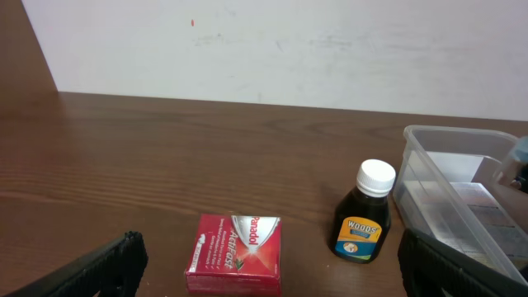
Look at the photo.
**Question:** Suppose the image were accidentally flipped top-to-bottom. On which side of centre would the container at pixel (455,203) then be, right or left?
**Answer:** right

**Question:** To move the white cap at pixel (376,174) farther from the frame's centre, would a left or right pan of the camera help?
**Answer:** left

